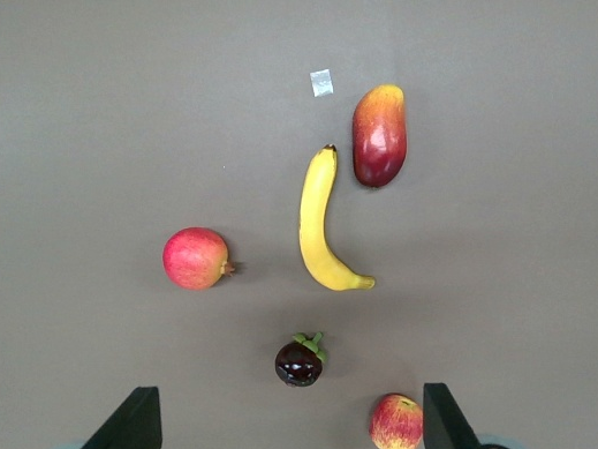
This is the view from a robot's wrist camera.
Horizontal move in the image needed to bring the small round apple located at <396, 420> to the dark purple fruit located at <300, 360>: left.
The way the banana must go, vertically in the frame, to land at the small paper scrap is up.
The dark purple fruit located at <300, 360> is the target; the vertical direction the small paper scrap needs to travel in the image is down.
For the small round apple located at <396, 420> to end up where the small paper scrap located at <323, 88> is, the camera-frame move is 9.4 centimeters to the left, 41.9 centimeters up and 1.0 centimeters back.
